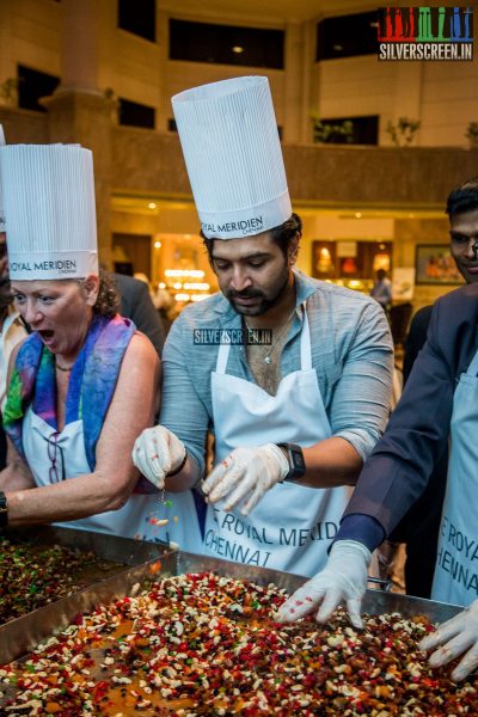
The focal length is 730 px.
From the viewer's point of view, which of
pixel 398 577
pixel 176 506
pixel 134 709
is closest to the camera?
pixel 134 709

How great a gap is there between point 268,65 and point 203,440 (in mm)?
14729

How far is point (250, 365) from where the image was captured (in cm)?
191

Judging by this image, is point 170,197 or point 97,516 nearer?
point 97,516

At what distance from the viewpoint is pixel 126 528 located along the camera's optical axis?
201 cm

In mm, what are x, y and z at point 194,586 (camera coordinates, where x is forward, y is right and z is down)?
(1557, -96, 485)

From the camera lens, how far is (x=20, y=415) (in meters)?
2.00

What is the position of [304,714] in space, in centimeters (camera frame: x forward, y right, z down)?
(109, 10, 53)

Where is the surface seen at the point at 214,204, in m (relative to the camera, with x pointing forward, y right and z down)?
(1.80, -0.06, -0.38)

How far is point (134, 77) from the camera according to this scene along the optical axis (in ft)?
45.7

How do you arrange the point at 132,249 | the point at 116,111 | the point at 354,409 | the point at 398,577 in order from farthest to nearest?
1. the point at 132,249
2. the point at 116,111
3. the point at 398,577
4. the point at 354,409

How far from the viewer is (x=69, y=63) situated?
33.3 feet

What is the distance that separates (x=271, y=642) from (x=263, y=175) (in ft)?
3.56

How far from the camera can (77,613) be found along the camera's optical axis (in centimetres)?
144

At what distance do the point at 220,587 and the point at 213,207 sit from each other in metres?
0.89

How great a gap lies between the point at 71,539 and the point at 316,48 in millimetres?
14763

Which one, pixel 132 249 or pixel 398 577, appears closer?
pixel 398 577

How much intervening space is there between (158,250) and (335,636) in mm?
13043

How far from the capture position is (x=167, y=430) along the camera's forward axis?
5.46ft

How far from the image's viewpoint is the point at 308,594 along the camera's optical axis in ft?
4.13

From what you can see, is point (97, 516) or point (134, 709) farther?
point (97, 516)

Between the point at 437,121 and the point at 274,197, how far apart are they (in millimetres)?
12384

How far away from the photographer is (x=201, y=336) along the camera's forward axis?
1.93 meters
